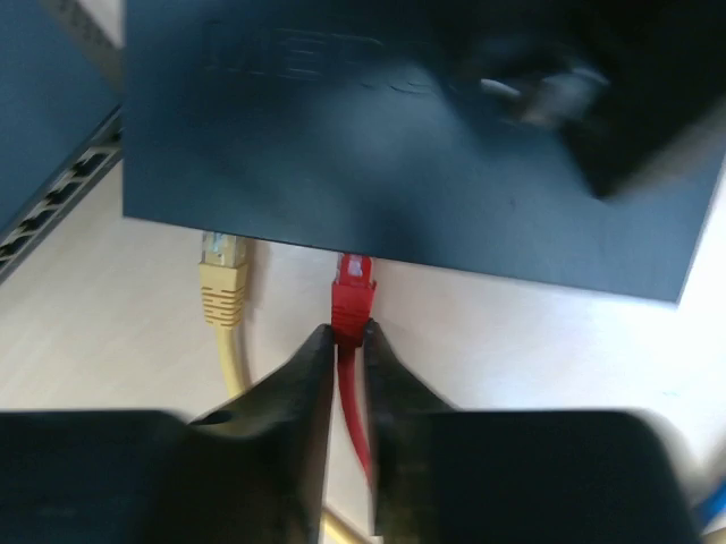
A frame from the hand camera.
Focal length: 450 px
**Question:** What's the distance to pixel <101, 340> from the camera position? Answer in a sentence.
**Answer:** Looking through the camera, pixel <101, 340> is about 17.1 centimeters away.

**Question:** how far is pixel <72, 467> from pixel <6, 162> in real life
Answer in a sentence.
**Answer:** Pixel <6, 162> and pixel <72, 467> are 13.4 centimeters apart.

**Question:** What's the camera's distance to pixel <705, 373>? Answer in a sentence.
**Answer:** The range from the camera to pixel <705, 373> is 14.2 centimeters.

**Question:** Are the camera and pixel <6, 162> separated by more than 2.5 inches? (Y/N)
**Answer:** Y

